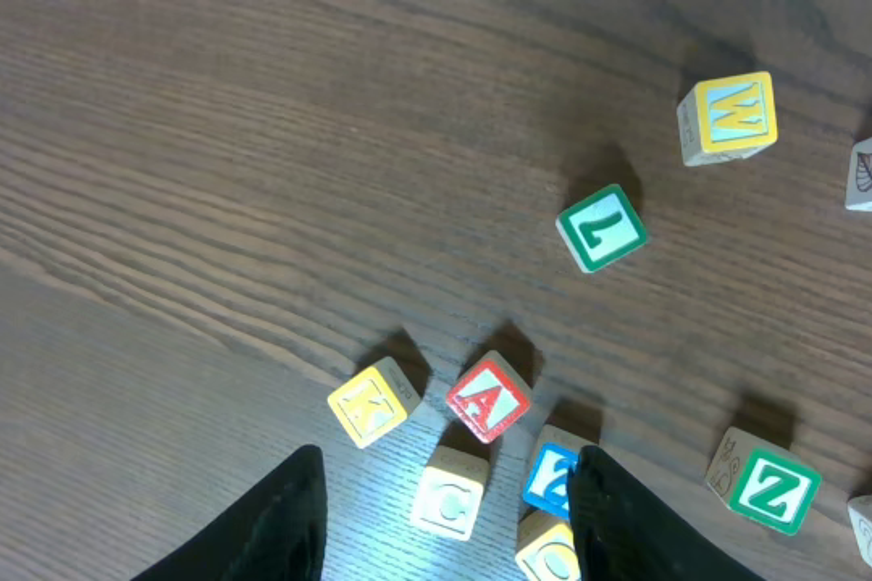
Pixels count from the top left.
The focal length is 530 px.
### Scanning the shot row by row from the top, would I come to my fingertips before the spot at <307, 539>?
Yes.

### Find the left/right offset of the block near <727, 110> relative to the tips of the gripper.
Estimate: 4.7 inches to the right.

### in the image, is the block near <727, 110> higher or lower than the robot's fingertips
The block near <727, 110> is higher in the image.

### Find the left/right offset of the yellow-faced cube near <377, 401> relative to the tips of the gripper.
Estimate: 1.2 inches to the left.

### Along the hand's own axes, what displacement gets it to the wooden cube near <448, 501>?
It's 0.1 inches to the right, 4.8 inches down and 4.2 inches forward.

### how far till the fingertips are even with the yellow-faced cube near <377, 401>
5.1 inches along the approach axis.

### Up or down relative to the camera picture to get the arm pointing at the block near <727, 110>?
That's a move up.

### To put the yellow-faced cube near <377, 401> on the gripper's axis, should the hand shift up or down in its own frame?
Move the gripper down.

